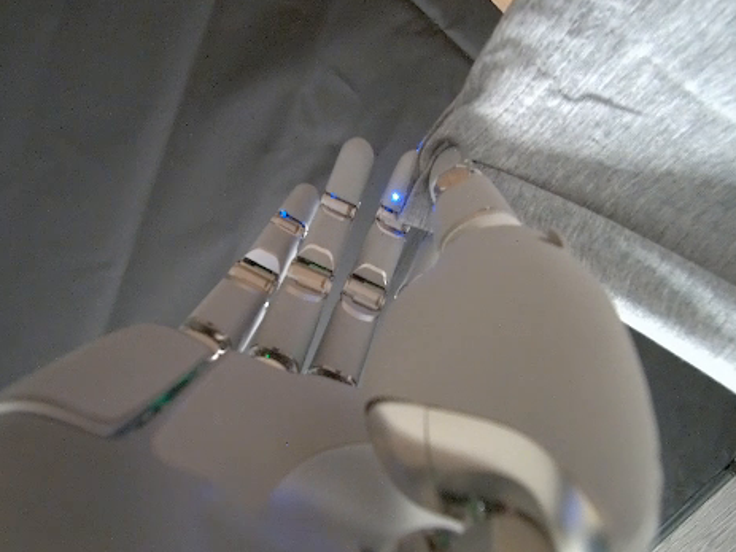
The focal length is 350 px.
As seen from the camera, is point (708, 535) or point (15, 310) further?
point (708, 535)

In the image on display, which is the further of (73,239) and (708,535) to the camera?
(708,535)

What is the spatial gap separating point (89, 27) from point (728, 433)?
1177 millimetres

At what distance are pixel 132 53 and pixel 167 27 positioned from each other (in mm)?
39

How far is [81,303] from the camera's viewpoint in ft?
1.280

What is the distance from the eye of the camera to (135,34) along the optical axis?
321mm

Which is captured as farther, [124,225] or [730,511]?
[730,511]

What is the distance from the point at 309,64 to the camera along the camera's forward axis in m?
0.353

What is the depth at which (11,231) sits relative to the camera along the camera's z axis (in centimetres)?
35.5

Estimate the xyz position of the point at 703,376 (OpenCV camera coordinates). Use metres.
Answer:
(0.611, 0.170, 0.654)

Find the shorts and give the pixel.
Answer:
(684, 167)

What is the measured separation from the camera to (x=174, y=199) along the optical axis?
0.371m

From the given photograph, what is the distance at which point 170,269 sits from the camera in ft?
1.296

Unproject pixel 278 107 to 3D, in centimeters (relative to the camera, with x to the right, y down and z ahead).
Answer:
(-9.1, -15.8, 36.1)

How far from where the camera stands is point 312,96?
1.191 feet

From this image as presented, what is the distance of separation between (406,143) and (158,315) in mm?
342

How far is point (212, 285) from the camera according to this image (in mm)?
410

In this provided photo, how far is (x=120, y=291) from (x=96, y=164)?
0.128 m
